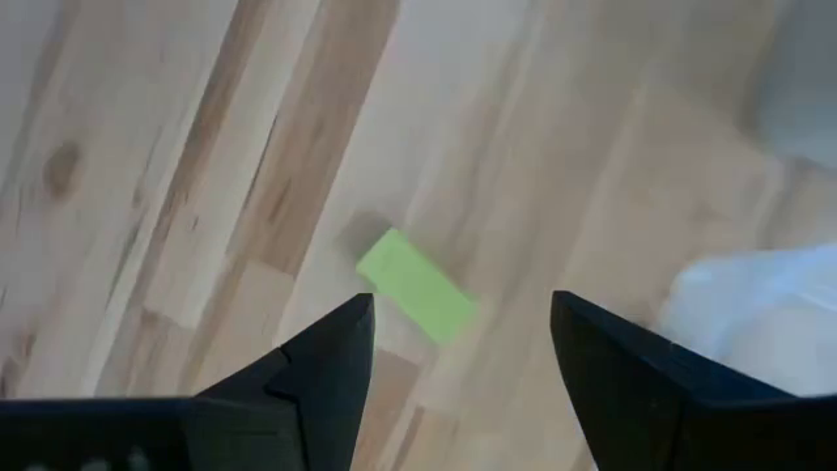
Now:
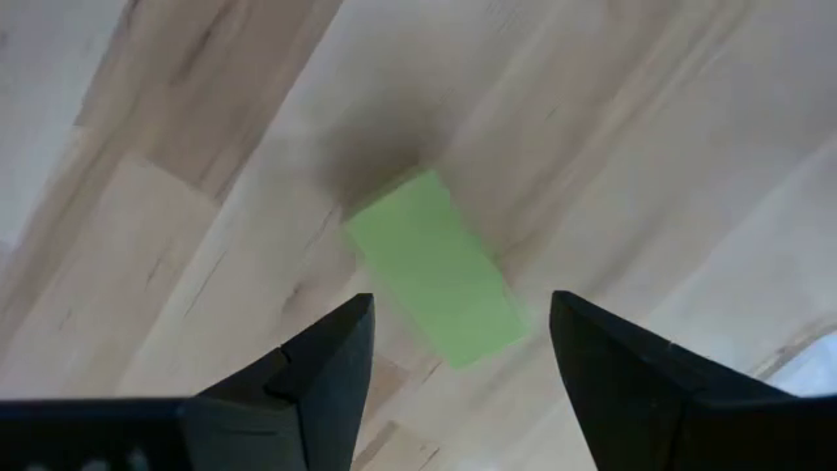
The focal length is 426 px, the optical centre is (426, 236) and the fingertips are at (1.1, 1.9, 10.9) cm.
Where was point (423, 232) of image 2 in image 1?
[400, 260]
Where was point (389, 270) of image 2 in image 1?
[390, 290]
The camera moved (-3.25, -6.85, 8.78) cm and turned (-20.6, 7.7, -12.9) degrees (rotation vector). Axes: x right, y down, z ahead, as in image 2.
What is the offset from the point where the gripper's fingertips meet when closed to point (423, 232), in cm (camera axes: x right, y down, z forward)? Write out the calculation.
In image 1: (400, 260)
Lens distortion: small
Without the rotation = (400, 260) rotated by (20.6, -7.7, 12.9) degrees = (352, 89)
Shift in y = 89 − 232 = -143 px
Pixels from centre = 89 − 236 = -147 px
Depth = (focal length × move down − pixels from centre × move ahead) ÷ shift = (426 × (-6.85) − (-147) × 8.78) ÷ (-143) = (-2918.1 − (-1290.66)) ÷ (-143) = -1627.44 ÷ (-143) = 11.4 cm
Right of the camera = (x − centre x) × depth ÷ focal length = (423 − 426) × 11.4 ÷ 426 = -0.1 cm
Down from the camera = (y − centre y) × depth ÷ focal length = (232 − 236) × 11.4 ÷ 426 = -0.1 cm
From the fingertips = (right, down, depth) − fingertips = (-0.1, -0.1, 11.4) − (1.1, 1.9, 10.9) = (-1.2, -2.0, 0.5) cm
Between the fingers? maybe
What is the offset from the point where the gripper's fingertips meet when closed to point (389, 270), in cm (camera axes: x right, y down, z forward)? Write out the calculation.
In image 1: (390, 290)
Lens distortion: small
Without the rotation = (390, 290) rotated by (20.6, -7.7, 12.9) degrees = (336, 118)
Shift in y = 118 − 270 = -152 px
Pixels from centre = 118 − 236 = -118 px
Depth = (focal length × move down − pixels from centre × move ahead) ÷ shift = (426 × (-6.85) − (-118) × 8.78) ÷ (-152) = (-2918.1 − (-1036.04)) ÷ (-152) = -1882.06 ÷ (-152) = 12.4 cm
Right of the camera = (x − centre x) × depth ÷ focal length = (389 − 426) × 12.4 ÷ 426 = -1.1 cm
Down from the camera = (y − centre y) × depth ÷ focal length = (270 − 236) × 12.4 ÷ 426 = 1.0 cm
From the fingertips = (right, down, depth) − fingertips = (-1.1, 1.0, 12.4) − (1.1, 1.9, 10.9) = (-2.2, -0.9, 1.5) cm
Between the fingers? no
